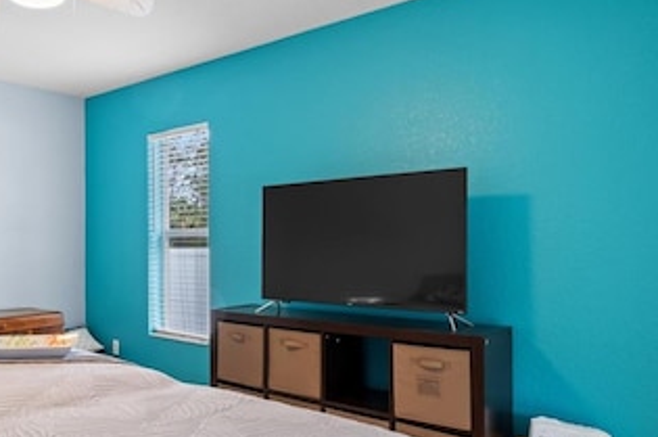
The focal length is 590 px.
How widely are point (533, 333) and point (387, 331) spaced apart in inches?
27.1

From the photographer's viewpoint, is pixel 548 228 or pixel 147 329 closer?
pixel 548 228

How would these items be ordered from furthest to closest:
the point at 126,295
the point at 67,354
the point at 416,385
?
the point at 126,295
the point at 416,385
the point at 67,354

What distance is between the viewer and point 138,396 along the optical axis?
178 cm

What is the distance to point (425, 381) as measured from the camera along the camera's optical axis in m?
2.80

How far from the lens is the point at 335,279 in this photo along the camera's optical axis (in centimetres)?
329

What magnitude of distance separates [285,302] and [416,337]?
0.95m

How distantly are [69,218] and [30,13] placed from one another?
6.97 feet

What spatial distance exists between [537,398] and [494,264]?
2.16ft

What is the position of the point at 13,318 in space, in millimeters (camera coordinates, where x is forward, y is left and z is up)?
(3805, 2227, -706)

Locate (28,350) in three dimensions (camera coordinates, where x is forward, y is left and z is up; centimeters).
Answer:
(219, 122, -53)

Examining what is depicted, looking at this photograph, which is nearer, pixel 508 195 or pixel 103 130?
pixel 508 195

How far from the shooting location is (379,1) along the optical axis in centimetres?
339

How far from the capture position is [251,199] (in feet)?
13.0

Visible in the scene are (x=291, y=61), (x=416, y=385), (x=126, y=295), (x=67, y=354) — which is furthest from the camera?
(x=126, y=295)

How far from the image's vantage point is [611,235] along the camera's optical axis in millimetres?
2892

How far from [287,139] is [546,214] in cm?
157

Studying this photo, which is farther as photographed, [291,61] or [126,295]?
[126,295]

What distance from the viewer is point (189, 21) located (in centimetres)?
341

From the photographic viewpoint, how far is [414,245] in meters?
3.07

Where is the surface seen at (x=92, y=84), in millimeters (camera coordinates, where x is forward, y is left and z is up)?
(4579, 1909, 1081)

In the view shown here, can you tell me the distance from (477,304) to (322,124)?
1375 mm

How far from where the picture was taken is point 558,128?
3037mm
